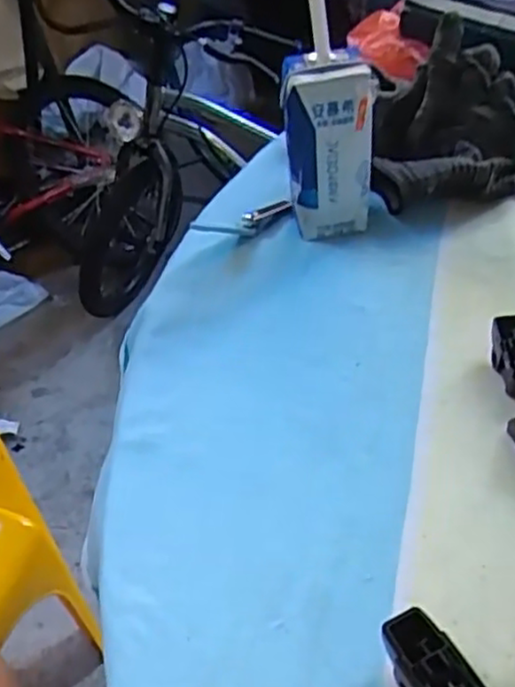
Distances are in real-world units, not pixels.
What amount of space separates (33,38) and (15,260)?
612mm

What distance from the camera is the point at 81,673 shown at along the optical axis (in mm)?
1093

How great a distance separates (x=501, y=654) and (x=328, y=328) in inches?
8.18

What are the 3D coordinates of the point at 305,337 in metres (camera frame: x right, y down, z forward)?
(0.028, -0.003, 0.403)

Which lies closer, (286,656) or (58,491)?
(286,656)

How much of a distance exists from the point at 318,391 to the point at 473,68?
268 millimetres

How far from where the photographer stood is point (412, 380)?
375 mm

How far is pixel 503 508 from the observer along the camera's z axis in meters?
0.302

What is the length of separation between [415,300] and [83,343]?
1446mm

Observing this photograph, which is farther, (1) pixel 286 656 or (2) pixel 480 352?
(2) pixel 480 352

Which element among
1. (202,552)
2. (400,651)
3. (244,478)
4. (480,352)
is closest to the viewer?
(400,651)

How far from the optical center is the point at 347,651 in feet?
0.849

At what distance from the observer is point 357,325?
405 mm

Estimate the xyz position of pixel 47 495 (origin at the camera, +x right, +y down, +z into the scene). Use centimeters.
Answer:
(-43.2, 31.2, 139.9)

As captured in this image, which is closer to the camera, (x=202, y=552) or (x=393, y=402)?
(x=202, y=552)

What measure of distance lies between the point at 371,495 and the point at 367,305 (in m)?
0.136

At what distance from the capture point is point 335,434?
0.350 meters

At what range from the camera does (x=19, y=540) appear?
81.3 cm

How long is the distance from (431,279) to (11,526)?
607mm

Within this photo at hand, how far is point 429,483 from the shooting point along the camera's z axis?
318mm

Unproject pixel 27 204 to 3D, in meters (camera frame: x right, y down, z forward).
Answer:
(-0.607, -0.359, 1.908)

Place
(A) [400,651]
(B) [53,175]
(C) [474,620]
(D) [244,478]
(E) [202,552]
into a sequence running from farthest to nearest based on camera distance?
1. (B) [53,175]
2. (D) [244,478]
3. (E) [202,552]
4. (C) [474,620]
5. (A) [400,651]

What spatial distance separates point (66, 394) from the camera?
162.4 cm
